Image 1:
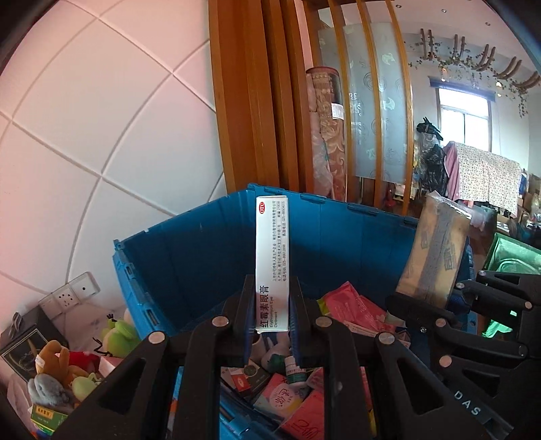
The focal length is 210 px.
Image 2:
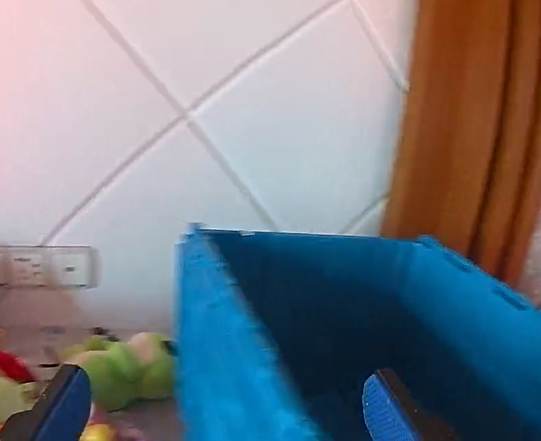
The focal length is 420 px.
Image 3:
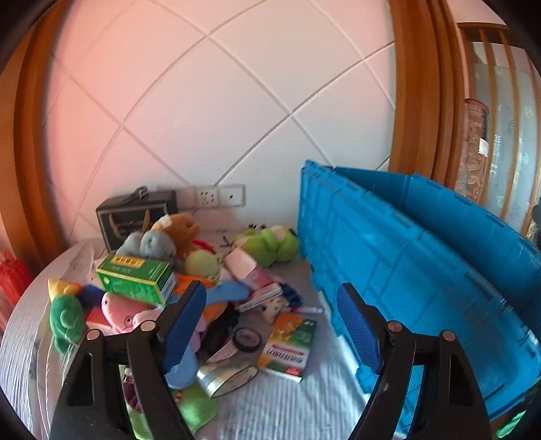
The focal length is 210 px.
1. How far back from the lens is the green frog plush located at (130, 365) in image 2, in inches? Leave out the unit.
21.3
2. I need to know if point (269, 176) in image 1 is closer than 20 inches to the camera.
nope
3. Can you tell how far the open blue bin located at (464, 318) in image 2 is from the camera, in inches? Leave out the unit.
21.8
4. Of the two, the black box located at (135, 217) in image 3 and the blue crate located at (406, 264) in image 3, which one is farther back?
black box
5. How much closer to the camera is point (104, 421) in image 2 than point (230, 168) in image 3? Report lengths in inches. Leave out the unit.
9.8
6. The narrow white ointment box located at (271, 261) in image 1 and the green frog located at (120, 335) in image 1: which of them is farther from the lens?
green frog
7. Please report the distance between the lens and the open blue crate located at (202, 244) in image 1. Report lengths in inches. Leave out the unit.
20.0
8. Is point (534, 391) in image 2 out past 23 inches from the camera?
nope
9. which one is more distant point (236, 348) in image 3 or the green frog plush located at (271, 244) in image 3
green frog plush located at (271, 244) in image 3
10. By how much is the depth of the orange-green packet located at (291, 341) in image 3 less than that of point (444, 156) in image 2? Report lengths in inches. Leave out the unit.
18.9
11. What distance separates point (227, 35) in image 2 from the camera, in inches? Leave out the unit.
28.1
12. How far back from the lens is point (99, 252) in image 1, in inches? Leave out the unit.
19.3
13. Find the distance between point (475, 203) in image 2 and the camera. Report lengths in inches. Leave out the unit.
33.8
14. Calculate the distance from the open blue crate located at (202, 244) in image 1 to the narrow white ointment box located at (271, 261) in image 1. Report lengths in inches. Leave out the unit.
17.3
